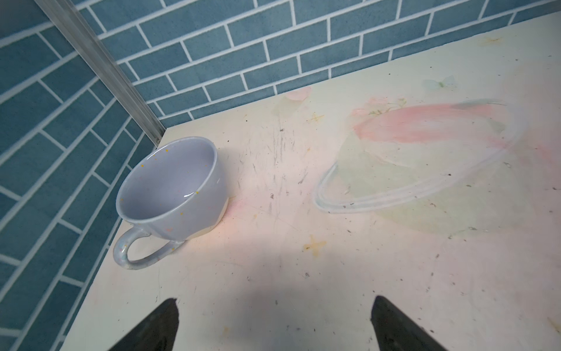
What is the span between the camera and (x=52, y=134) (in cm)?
28.6

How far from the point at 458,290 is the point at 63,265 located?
45.4cm

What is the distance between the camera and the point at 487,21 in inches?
15.19

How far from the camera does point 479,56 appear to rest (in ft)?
1.069

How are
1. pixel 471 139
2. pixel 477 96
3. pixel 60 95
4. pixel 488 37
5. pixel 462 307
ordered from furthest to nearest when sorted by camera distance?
1. pixel 488 37
2. pixel 60 95
3. pixel 477 96
4. pixel 471 139
5. pixel 462 307

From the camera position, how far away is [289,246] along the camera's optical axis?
0.211 meters

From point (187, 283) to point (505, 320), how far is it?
27.3 centimetres

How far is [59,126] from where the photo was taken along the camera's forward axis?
0.297 meters

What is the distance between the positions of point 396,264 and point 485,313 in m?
0.060

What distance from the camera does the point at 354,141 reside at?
0.279 meters

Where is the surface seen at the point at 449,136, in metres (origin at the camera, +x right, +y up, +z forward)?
(0.217, 0.054, 0.244)

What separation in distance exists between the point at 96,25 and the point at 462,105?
1.946ft

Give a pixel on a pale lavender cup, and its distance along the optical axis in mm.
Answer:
(173, 185), 269 mm

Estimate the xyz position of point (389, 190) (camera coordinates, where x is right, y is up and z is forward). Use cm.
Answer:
(12.8, -0.9, 22.1)

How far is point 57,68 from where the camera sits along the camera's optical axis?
1.017 feet

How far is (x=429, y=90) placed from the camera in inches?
12.06

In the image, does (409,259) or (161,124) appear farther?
(161,124)
